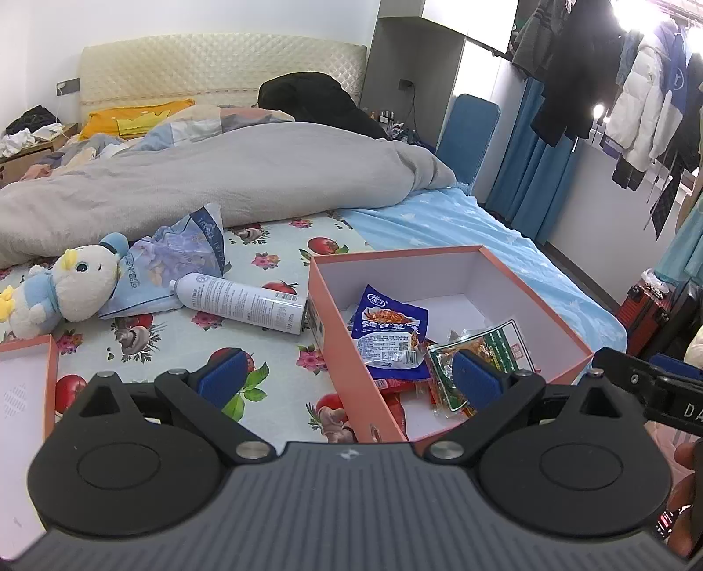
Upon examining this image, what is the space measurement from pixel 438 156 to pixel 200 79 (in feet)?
5.111

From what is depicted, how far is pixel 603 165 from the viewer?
1.656 m

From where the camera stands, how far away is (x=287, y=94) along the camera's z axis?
1.181 m

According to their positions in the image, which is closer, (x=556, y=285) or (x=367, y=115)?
(x=556, y=285)

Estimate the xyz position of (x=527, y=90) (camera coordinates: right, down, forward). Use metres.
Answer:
(1.326, -1.390, 1.913)

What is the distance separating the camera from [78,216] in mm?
523

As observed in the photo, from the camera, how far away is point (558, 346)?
43.4 cm

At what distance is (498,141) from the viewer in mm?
2189

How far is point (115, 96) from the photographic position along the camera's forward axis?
1.300 metres

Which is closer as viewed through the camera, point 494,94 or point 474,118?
point 474,118

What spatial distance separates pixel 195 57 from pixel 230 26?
29.3 centimetres

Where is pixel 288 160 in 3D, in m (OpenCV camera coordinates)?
(-0.167, -0.310, 0.842)

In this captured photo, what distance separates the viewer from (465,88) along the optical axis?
1.771m

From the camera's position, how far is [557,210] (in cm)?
205.4

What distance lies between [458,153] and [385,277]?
5.308 feet

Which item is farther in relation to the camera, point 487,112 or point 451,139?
point 451,139

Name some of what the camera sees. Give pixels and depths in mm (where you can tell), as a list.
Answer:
- grey duvet (211,176): 723 mm
- blue snack packet (391,327): 474 mm
- clear green-edged snack packet (492,352)
- plush duck (73,286): 354 mm
- box lid (27,387)
- large blue-white bag (176,259): 492 mm

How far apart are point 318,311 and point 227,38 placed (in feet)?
6.049
